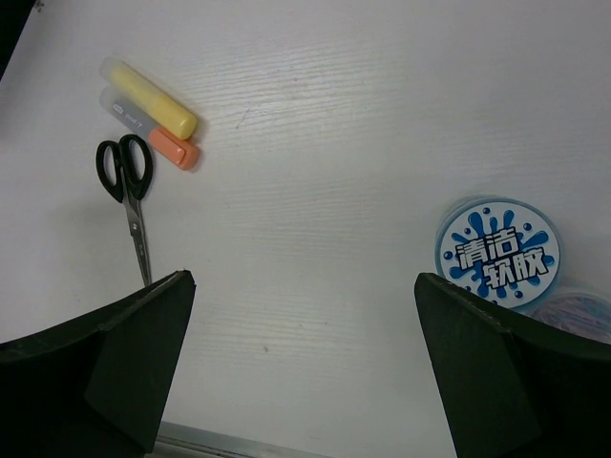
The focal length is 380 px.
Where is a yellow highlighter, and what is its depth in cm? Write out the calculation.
Location: (136, 88)
Edge pixels: (140, 107), (155, 87)
Size in the image = sqrt((155 - 140)^2 + (107 - 87)^2) = 25 px
Physical size ≈ 2.2 cm
Depth = focal length * physical size / size in the image = 380 * 2.2 / 25 = 33.4 cm
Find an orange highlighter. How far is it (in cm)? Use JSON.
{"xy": [181, 153], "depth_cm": 32.5}
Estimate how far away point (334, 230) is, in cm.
30.2
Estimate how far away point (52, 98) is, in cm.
39.0
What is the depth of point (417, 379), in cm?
29.2
